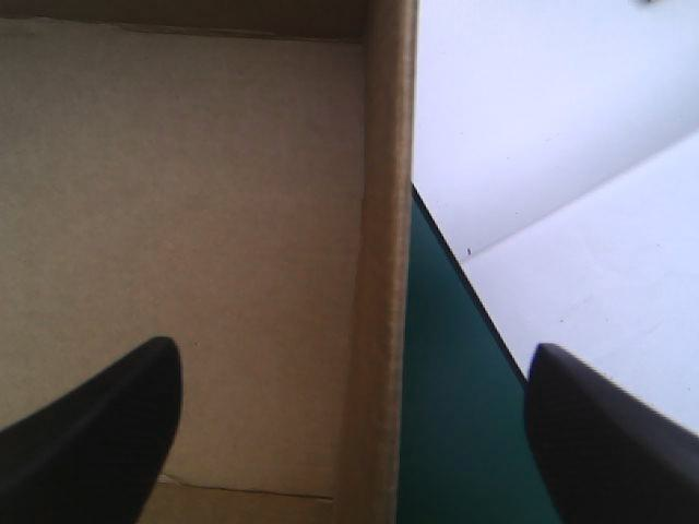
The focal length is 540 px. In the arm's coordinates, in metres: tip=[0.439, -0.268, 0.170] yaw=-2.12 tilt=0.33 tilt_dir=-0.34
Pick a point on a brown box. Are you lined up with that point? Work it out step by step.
Brown box: pixel (204, 153)
Spot straight below the gripper: (366, 312)
Offset right in the picture ≈ -0.067 m
Offset up in the picture ≈ 0.062 m
Picture right, in the arm's axes = (cos(yaw), sin(yaw)) = (cos(-2.12), sin(-2.12)) = (-0.522, -0.853)
Picture up, in the arm's axes = (-sin(yaw), cos(yaw)) = (0.853, -0.522)
Move = offset right · picture right + offset up · picture up = -0.067 · (-0.522, -0.853) + 0.062 · (0.853, -0.522) = (0.088, 0.025) m
New position = tip + move = (0.439, -0.268) + (0.088, 0.025) = (0.527, -0.243) m
Length of the move = √(0.088² + 0.025²) = 0.091 m
Lined up (within 0.02 m)? 0.091 ≥ 0.02, so no
